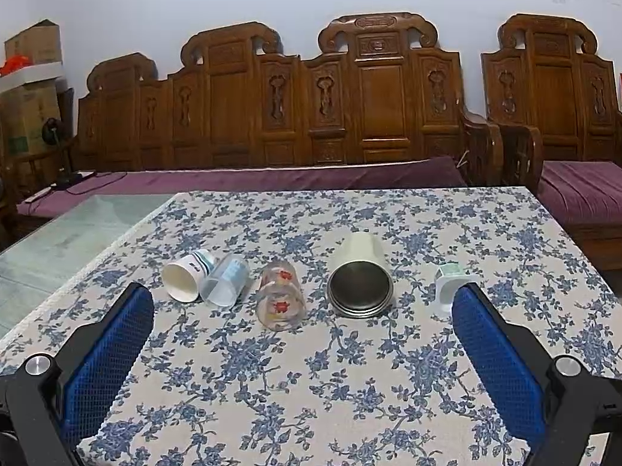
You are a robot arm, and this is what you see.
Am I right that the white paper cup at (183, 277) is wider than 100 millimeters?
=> nope
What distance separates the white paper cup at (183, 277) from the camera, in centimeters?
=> I'd estimate 55.3 centimeters.
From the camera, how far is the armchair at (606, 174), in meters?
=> Maybe 1.078 meters.
